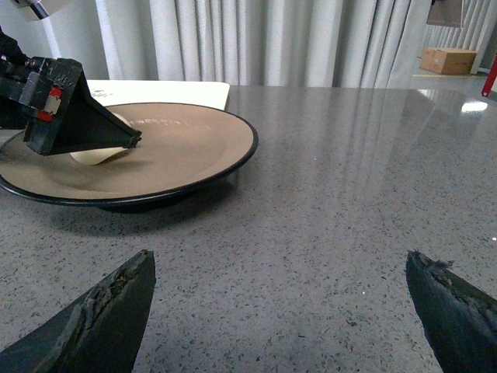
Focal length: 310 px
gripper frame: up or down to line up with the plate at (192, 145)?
down
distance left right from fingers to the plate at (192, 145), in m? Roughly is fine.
left by 0.07 meters
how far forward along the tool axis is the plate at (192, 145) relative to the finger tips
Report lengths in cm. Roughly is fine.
approximately 24 centimeters
